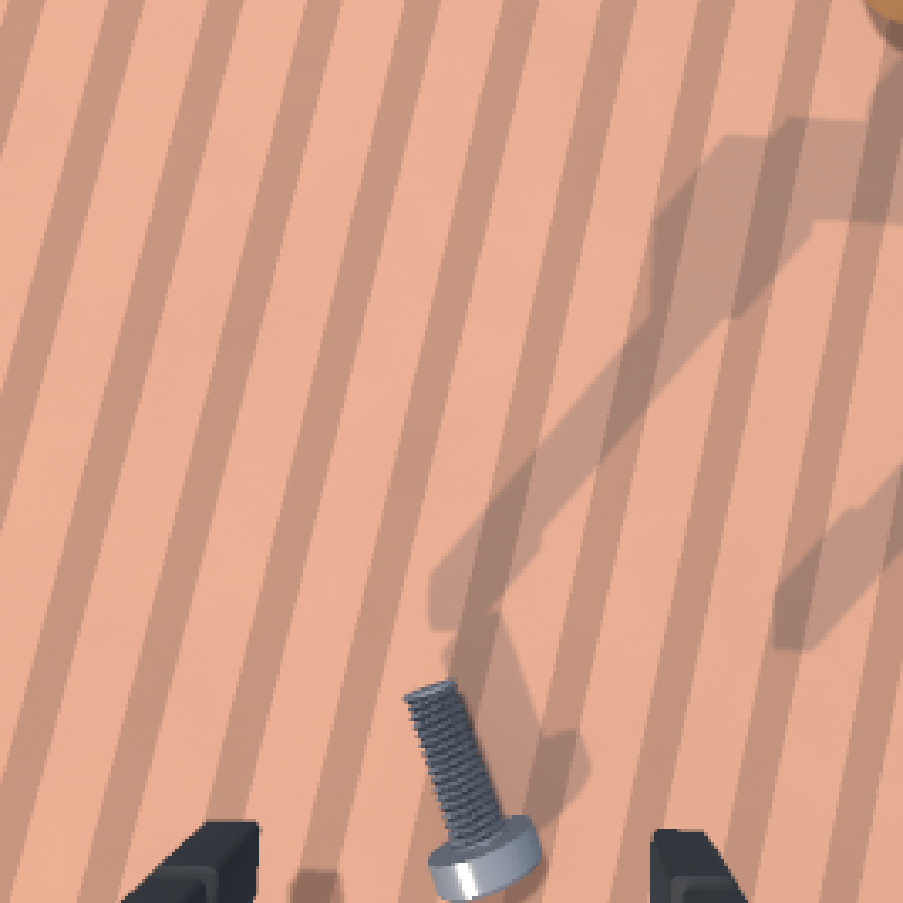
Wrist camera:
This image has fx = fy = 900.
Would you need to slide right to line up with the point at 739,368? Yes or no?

yes

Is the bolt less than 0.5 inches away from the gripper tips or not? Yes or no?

no

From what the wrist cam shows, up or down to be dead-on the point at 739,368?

up

